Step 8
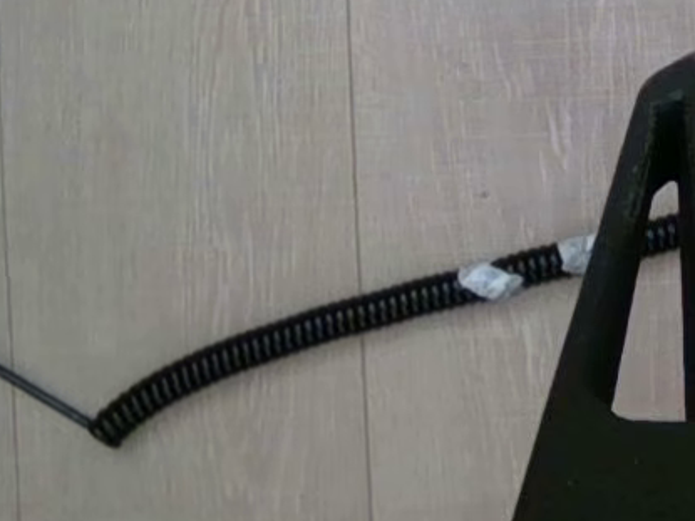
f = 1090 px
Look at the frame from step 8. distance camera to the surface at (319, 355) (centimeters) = 66.8
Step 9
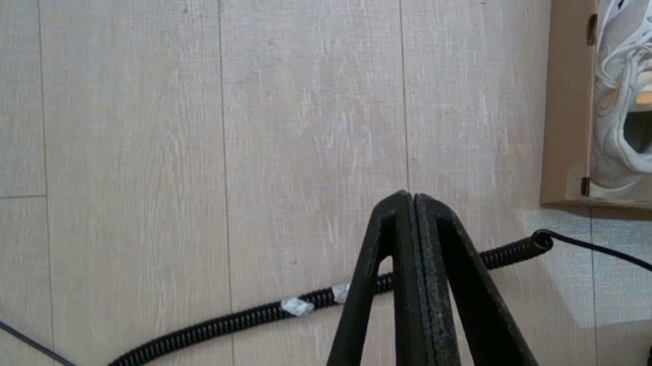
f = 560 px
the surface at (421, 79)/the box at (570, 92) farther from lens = surface at (421, 79)
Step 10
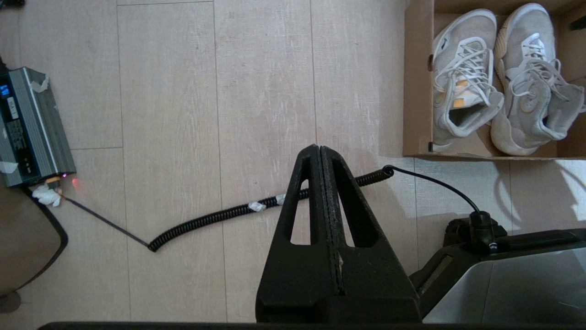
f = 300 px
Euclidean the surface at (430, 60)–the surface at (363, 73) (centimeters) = 15.4
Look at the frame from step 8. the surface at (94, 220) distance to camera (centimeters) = 69.1
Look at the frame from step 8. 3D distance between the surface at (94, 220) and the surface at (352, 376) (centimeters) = 17.5
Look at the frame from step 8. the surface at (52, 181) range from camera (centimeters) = 69.4
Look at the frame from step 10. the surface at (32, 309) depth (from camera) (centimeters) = 64.4
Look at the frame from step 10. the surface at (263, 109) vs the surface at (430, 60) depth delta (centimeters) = 12.2
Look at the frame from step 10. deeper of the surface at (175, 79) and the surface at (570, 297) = surface at (175, 79)
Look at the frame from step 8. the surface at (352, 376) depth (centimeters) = 66.6
